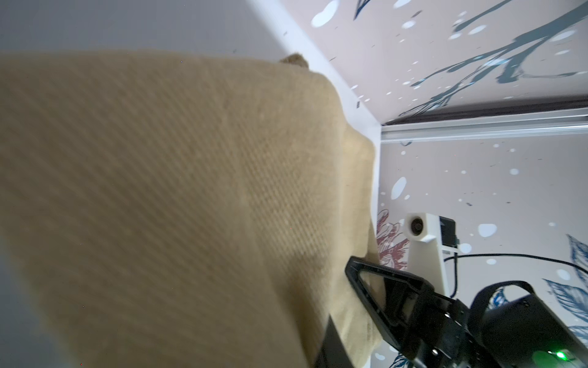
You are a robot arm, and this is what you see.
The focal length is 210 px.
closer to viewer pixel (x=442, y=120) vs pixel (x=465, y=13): Pixel (x=465, y=13).
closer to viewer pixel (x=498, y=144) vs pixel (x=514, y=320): Pixel (x=514, y=320).
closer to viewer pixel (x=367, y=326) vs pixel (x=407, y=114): Pixel (x=367, y=326).
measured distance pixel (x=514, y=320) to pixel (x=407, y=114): 18.1 inches.
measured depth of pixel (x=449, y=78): 14.0 inches.
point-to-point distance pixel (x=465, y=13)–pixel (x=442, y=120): 14.2 inches.
